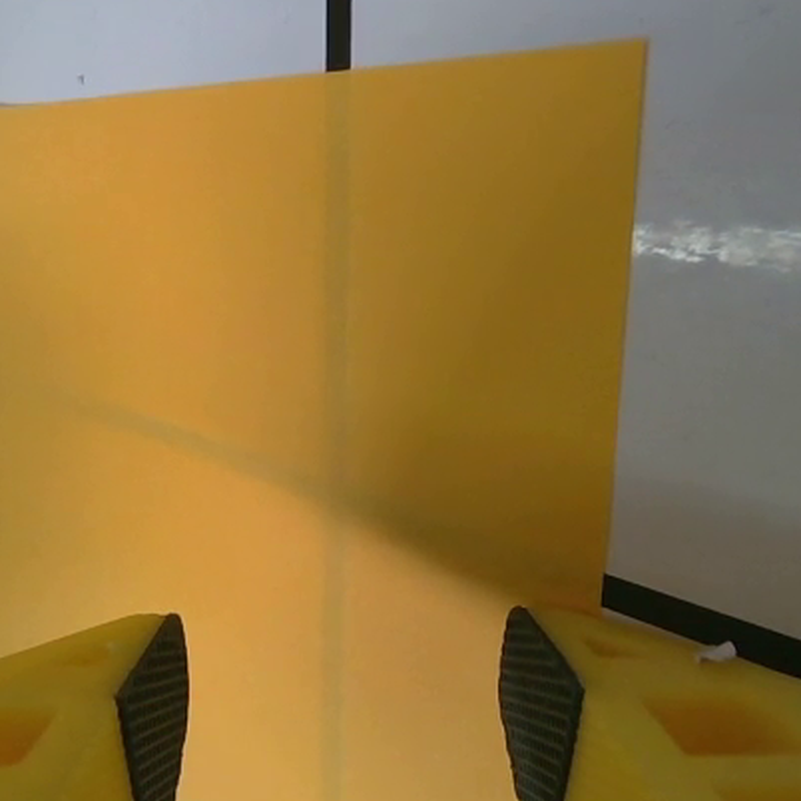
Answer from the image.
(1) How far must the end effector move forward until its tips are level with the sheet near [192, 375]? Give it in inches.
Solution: Still 1.7 in.
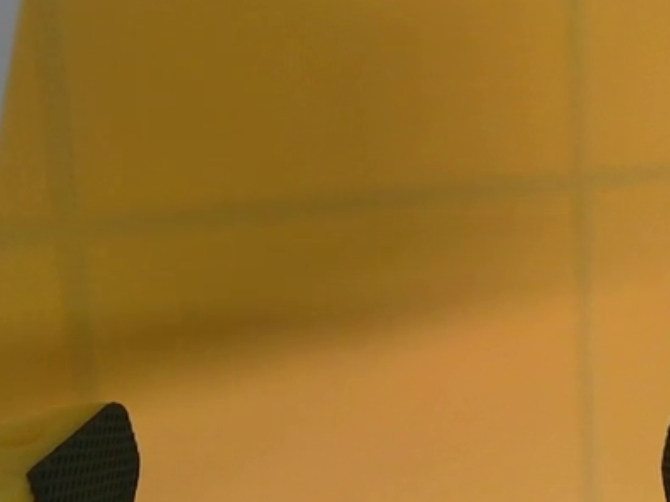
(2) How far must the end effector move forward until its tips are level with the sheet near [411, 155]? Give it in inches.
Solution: Still 2.0 in.
